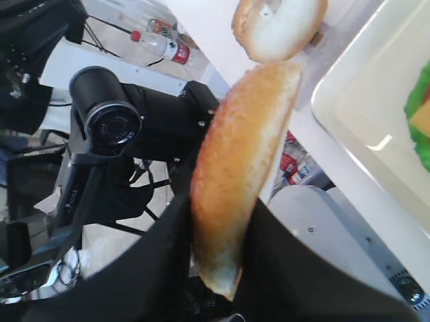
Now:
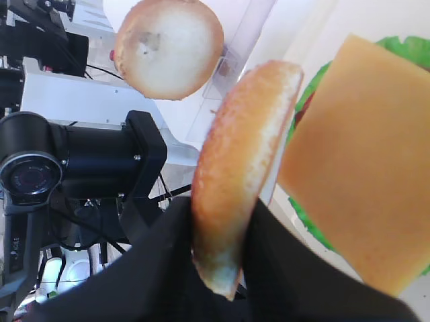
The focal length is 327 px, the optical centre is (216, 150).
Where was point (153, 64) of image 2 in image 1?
[267, 26]
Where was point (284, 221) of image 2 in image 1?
[385, 172]
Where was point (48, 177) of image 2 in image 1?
[129, 129]
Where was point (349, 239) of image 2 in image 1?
out of view
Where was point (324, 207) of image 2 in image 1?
out of view
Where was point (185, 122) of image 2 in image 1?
hidden
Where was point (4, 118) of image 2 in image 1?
[83, 70]
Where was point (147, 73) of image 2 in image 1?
[260, 34]
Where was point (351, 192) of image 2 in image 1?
out of view
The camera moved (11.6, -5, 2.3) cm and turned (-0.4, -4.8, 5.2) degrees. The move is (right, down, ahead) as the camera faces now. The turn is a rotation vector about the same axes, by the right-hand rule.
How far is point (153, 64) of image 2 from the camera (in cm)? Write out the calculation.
Match in image 1: (267, 26)
Lens distortion: small
With the camera's turn undone = (267, 26) rotated by (0.4, 4.8, -5.2) degrees = (284, 16)
Shift in x = 284 - 153 = 131 px
Pixels from centre = 284 - 216 = 68 px
Depth = (focal length × move right - pixels from centre × move ahead) / shift = (327 × 11.6 - 68 × 2.3) / 131 = (3793.2 - 156.4) / 131 = 3636.8 / 131 = 27.8 cm
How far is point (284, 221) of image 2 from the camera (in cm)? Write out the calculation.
Match in image 1: (385, 172)
Lens distortion: small
With the camera's turn undone = (385, 172) rotated by (0.4, 4.8, -5.2) degrees = (423, 153)
Shift in x = 423 - 284 = 139 px
Pixels from centre = 423 - 216 = 207 px
Depth = (focal length × move right - pixels from centre × move ahead) / shift = (327 × 11.6 - 207 × 2.3) / 139 = (3793.2 - 476.1) / 139 = 3317.1 / 139 = 23.9 cm
